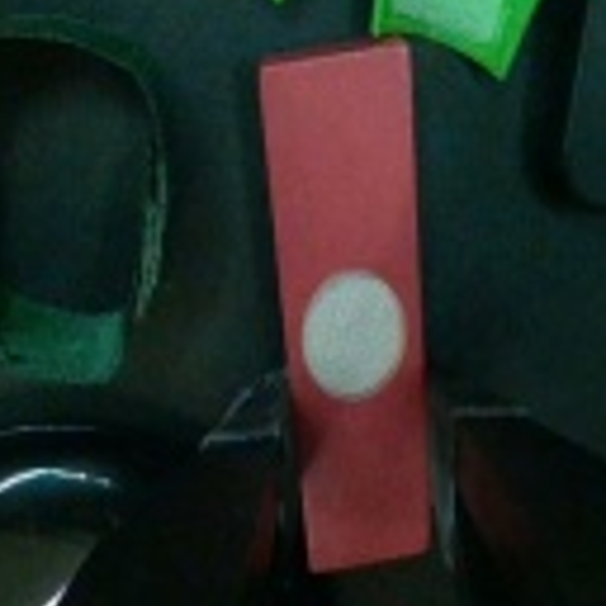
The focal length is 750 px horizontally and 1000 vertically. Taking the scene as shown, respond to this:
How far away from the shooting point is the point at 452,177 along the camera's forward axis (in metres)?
0.14

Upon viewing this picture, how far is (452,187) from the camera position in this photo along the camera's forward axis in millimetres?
140

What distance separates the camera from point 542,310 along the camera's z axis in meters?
0.15

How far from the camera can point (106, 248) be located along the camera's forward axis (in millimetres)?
139

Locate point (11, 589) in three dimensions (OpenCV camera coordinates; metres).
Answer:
(-0.054, 0.040, 0.138)

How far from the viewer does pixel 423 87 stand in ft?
0.44

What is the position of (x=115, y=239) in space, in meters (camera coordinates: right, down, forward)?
(-0.035, -0.009, 0.139)

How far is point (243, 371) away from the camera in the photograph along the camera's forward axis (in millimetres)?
147

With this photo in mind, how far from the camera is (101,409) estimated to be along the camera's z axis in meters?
0.15

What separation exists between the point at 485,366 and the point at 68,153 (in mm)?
86

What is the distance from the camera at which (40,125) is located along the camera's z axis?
0.438ft

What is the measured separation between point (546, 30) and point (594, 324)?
46mm

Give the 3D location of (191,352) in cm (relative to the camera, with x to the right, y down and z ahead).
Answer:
(-2.2, 0.7, 14.5)

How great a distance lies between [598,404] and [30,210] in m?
0.12

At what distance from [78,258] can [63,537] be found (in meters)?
0.04

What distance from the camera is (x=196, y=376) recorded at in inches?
5.77

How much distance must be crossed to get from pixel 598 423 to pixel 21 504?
0.378ft
